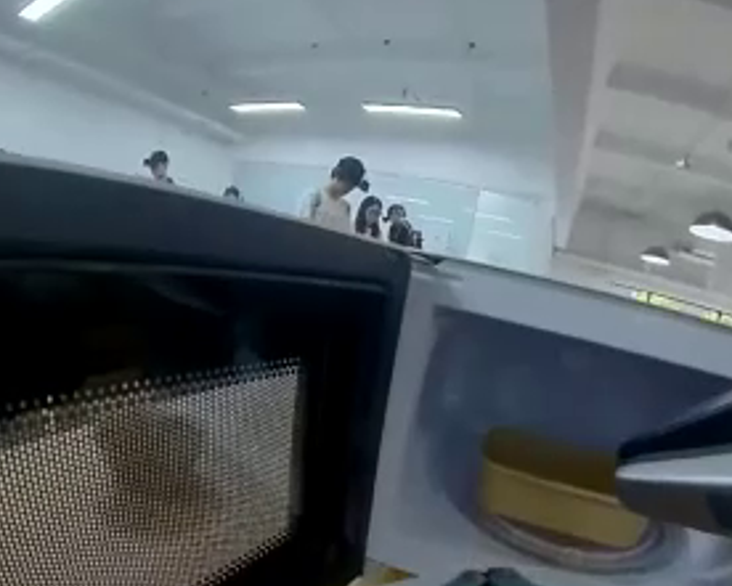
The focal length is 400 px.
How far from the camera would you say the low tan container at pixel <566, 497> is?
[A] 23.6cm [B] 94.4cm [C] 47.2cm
A
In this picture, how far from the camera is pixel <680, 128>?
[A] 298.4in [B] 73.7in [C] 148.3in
C
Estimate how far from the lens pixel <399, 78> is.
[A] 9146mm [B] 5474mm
B
